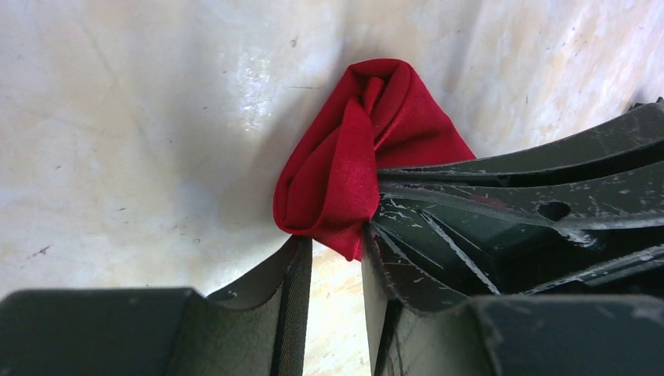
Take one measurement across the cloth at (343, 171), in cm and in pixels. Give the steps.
Physical size ≈ 8.4 cm
Edge pixels: (280, 227), (430, 96)
Size in the image = √((430 − 280)² + (227 − 96)²) = 199 px
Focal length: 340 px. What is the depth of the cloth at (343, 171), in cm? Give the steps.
Depth = focal length × physical size ÷ size in the image = 340 × 8.4 ÷ 199 = 14.4 cm
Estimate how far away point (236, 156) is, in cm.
12.2
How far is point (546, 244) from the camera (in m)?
0.13
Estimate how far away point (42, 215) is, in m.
0.10
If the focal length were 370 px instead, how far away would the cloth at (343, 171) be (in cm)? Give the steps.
Depth = focal length × physical size ÷ size in the image = 370 × 8.4 ÷ 199 = 15.6 cm
